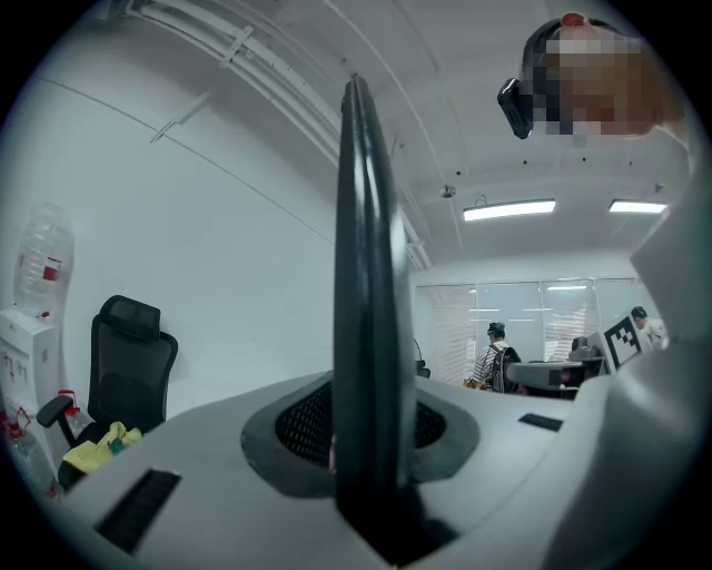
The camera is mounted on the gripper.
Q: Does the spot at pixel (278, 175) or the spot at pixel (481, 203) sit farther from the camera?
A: the spot at pixel (481, 203)
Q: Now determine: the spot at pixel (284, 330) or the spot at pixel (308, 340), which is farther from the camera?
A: the spot at pixel (308, 340)
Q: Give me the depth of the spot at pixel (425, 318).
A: 2.76 m
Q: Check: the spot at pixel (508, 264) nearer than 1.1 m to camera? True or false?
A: false
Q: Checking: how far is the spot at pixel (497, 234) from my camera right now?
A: 2.34 m
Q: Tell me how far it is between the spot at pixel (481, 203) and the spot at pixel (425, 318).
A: 2.15 m
